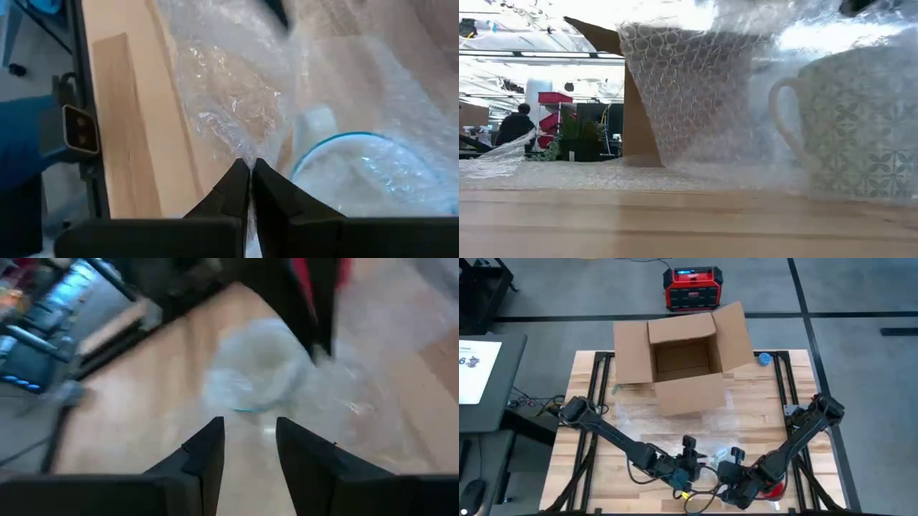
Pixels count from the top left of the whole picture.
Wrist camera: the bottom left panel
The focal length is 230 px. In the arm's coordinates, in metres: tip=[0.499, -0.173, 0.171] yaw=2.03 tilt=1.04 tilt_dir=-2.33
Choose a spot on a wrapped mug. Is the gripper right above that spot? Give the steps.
Wrapped mug: pixel (254, 375)
Where the gripper would land: (327, 489)
Offset right in the image ≈ -0.063 m
Offset up in the image ≈ 0.157 m
Image right, in the arm's axes = (cos(yaw), sin(yaw)) = (cos(2.03), sin(2.03)) = (-0.443, 0.896)
Image up, in the arm's axes = (-sin(yaw), cos(yaw)) = (-0.896, -0.443)
Move = offset right · image right + offset up · image up = -0.063 · (-0.443, 0.896) + 0.157 · (-0.896, -0.443) = (-0.113, -0.126) m
Goal = tip + move = (0.499, -0.173) + (-0.113, -0.126) = (0.386, -0.299) m
Distance to move = √((-0.113)² + (-0.126)²) = 0.169 m
Lined up (within 0.02 m)? 0.169 ≥ 0.02, so no
